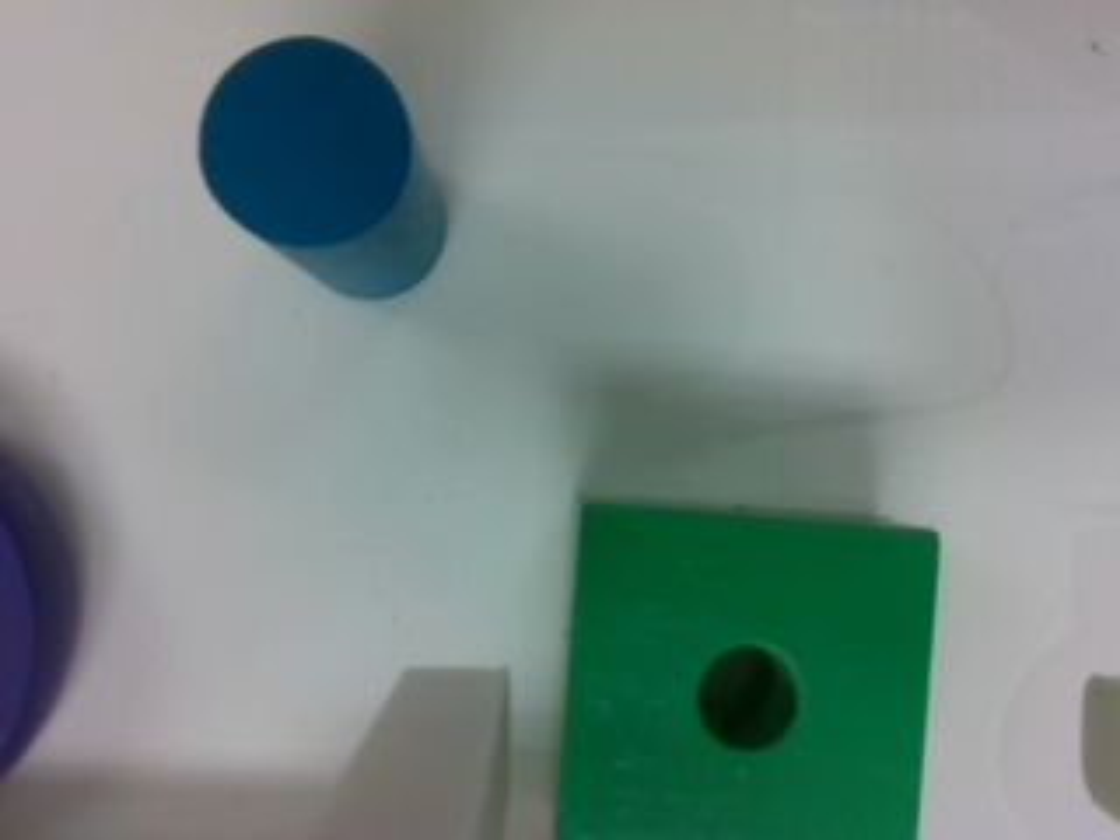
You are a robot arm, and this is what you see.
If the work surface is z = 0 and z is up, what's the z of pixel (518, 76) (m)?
0.000 m.

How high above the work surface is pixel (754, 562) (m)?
0.030 m.

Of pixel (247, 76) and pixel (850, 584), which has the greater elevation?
Pixel (247, 76).

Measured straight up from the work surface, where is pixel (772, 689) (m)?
0.018 m.

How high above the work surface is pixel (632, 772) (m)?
0.029 m.

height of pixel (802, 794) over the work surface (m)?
0.030 m.

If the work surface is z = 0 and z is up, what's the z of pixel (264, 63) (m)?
0.060 m.

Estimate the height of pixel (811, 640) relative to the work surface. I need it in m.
0.030 m.

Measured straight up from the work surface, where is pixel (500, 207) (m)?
0.000 m.

